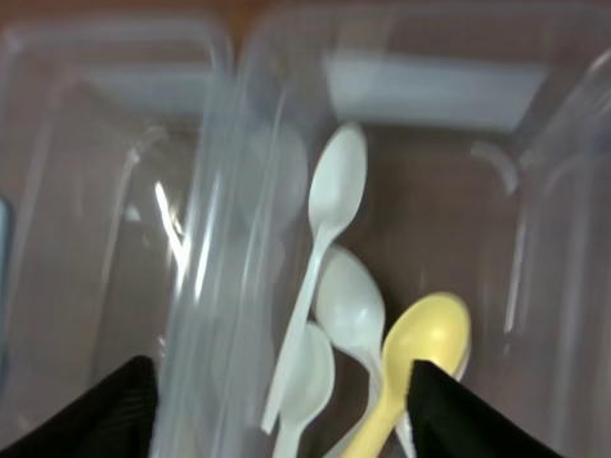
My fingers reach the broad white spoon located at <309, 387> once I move fourteen millimetres to the right, one hundred millimetres down and ninety-five millimetres forward.
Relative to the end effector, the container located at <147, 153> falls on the left.
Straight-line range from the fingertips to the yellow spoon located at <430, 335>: one hundred seventeen millimetres.
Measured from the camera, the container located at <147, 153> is two hundred eighty-five millimetres away.
